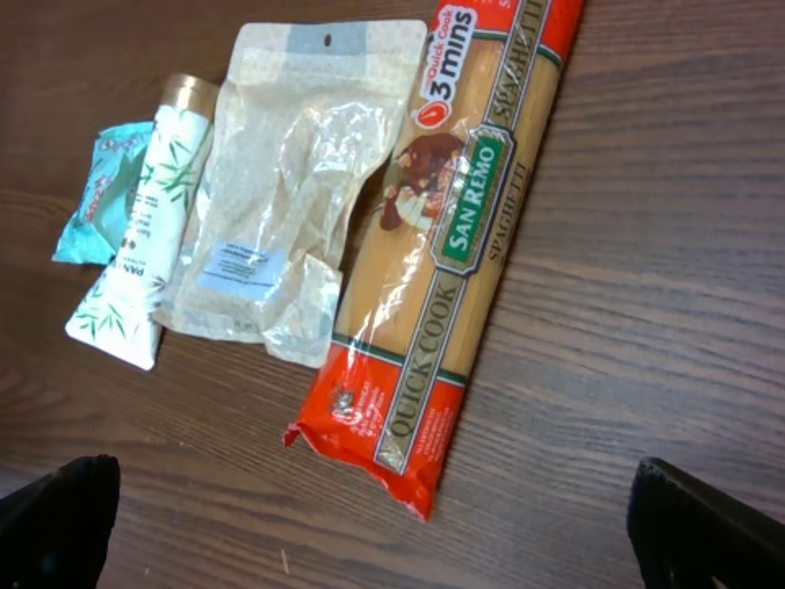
Cropping away the lower part of the picture bit by bit, which of the long packet seen at (383, 401) or the teal packet seen at (92, 234) is the last to remain?
The teal packet
Counting sideways only, which of the long packet seen at (383, 401) or the teal packet seen at (92, 234) sits farther from the left side of the frame?
The long packet
Which side of the teal packet seen at (92, 234) is the long packet seen at (383, 401) on, left or right?
Right
